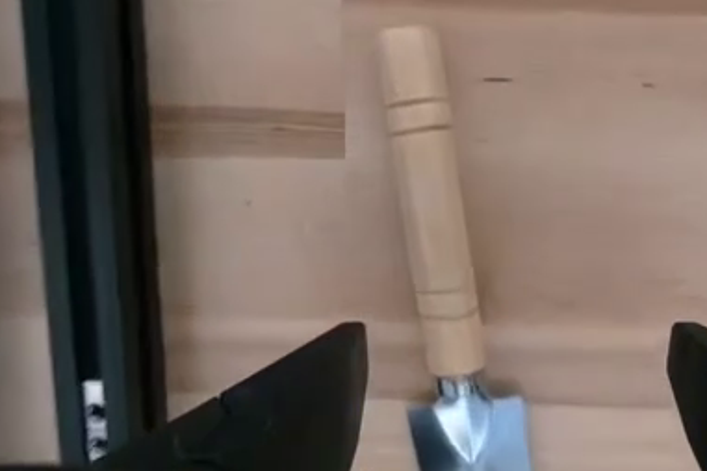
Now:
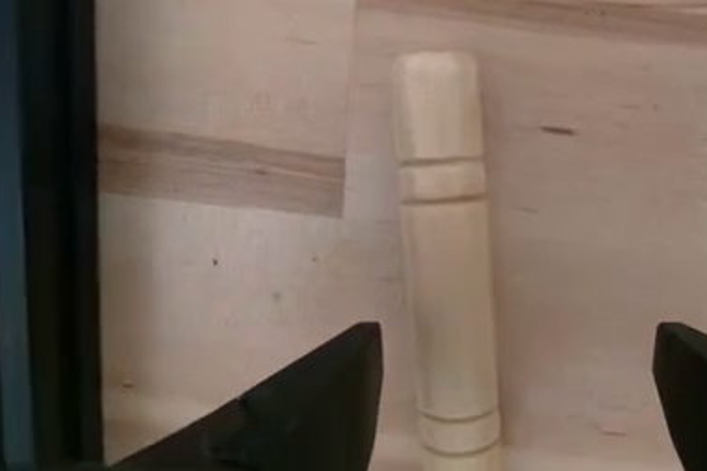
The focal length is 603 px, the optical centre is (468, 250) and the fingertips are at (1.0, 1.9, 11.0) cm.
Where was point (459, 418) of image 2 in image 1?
[446, 289]
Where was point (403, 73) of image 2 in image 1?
[384, 41]
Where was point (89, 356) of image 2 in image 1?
[156, 288]
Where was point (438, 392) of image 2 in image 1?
[429, 273]
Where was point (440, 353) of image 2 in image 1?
[428, 244]
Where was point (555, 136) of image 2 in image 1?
[496, 84]
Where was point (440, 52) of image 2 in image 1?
[409, 26]
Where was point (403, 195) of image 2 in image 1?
[391, 129]
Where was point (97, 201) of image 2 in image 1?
[152, 168]
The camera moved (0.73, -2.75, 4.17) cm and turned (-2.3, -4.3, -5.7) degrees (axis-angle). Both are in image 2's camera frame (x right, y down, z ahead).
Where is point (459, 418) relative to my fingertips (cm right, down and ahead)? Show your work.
Match in image 1: (446, 289)
Lens distortion: small
With the camera's turn undone = (446, 289) rotated by (2.3, 4.3, 5.7) degrees = (489, 265)
Parallax in y = 265 - 418 = -153 px
Pixels from centre = 265 - 250 = 15 px
Depth = (focal length * move down - pixels from centre * move ahead) / parallax = (603 * (-2.75) - 15 * 4.17) / (-153) = (-1658.25 - 62.55) / (-153) = -1720.8 / (-153) = 11.2 cm
Right of the camera = (x - centre x) * depth / focal length = (459 - 468) * 11.2 / 603 = -0.2 cm
Down from the camera = (y - centre y) * depth / focal length = (418 - 250) * 11.2 / 603 = 3.1 cm
Offset = (right, down, depth) - fingertips = (-0.2, 3.1, 11.2) - (1.0, 1.9, 11.0) = (-1.2, 1.2, 0.2) cm
Is that point where the fingertips would close? maybe
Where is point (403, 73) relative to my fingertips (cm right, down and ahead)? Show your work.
Match in image 1: (384, 41)
Lens distortion: small
With the camera's turn undone = (384, 41) rotated by (2.3, 4.3, 5.7) degrees = (451, 10)
Parallax in y = 10 - 73 = -63 px
Pixels from centre = 10 - 250 = -240 px
Depth = (focal length * move down - pixels from centre * move ahead) / parallax = (603 * (-2.75) - (-240) * 4.17) / (-63) = (-1658.25 - (-1000.8)) / (-63) = -657.45 / (-63) = 10.4 cm
Right of the camera = (x - centre x) * depth / focal length = (403 - 468) * 10.4 / 603 = -1.1 cm
Down from the camera = (y - centre y) * depth / focal length = (73 - 250) * 10.4 / 603 = -3.1 cm
Offset = (right, down, depth) - fingertips = (-1.1, -3.1, 10.4) - (1.0, 1.9, 11.0) = (-2.1, -5.0, -0.6) cm
Is that point where the fingertips would close? no
